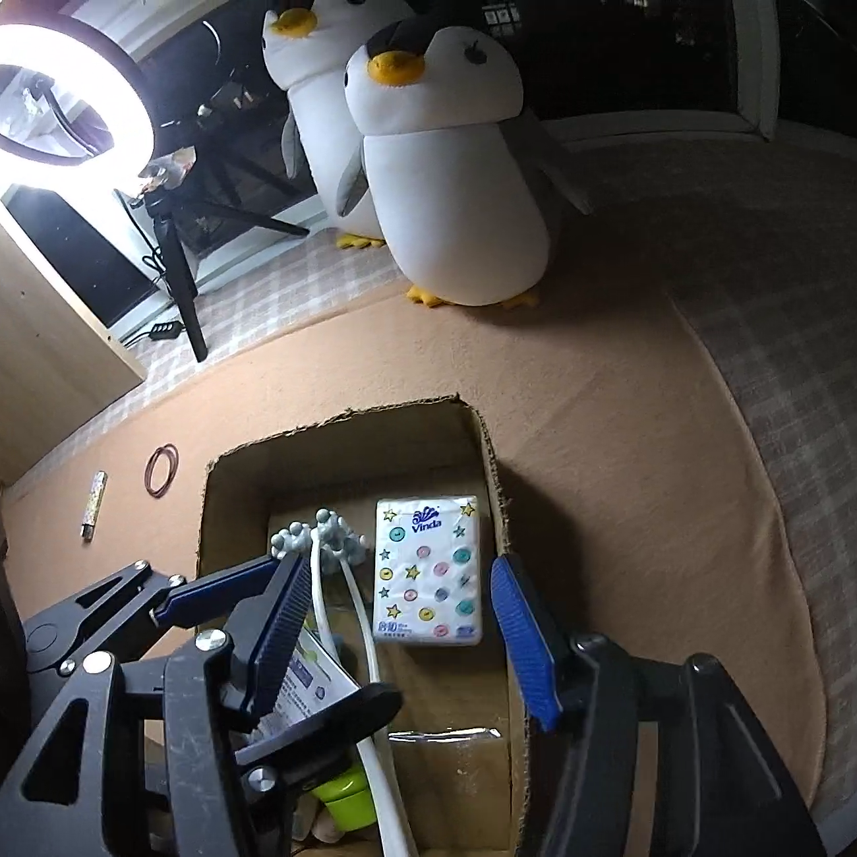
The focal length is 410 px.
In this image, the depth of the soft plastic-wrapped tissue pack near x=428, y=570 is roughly 19.4 cm.
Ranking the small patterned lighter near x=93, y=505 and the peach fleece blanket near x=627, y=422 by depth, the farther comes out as the small patterned lighter.
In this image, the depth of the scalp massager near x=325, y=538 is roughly 20.5 cm.
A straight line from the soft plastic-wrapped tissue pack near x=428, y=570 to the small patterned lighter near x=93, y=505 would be 41.1 cm long.
